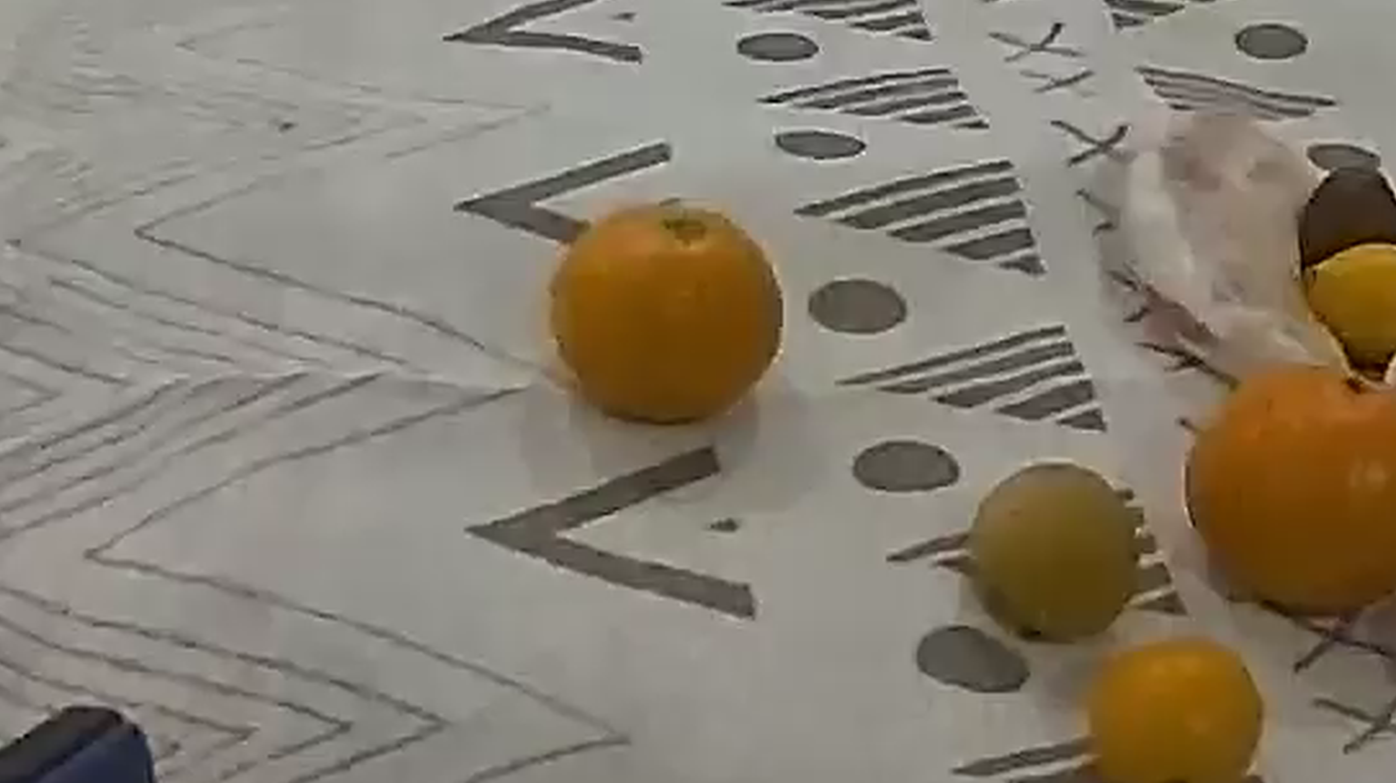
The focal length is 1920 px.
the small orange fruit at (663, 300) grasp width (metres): 0.04
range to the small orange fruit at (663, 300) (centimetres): 32
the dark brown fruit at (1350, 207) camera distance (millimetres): 383
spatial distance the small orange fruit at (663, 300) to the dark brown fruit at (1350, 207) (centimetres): 15
